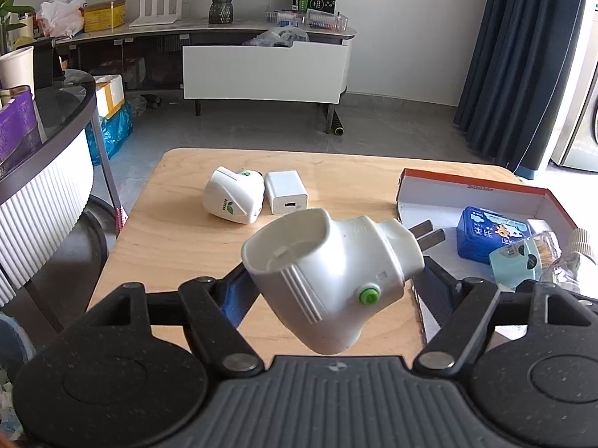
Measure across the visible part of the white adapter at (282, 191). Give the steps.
Actual size ≈ 4.2 cm
Edge pixels: (267, 195), (304, 186)
Size in pixels = √((304 - 267)² + (195 - 186)²) = 38 px
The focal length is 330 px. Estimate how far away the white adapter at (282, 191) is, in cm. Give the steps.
Depth = focal length × actual size / size in pixels = 330 × 4.2 / 38 = 36.5 cm
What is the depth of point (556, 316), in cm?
7.5
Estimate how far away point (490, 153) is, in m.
1.374
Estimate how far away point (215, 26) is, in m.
1.083
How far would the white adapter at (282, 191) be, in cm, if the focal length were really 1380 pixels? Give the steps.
Depth = focal length × actual size / size in pixels = 1380 × 4.2 / 38 = 152.5 cm
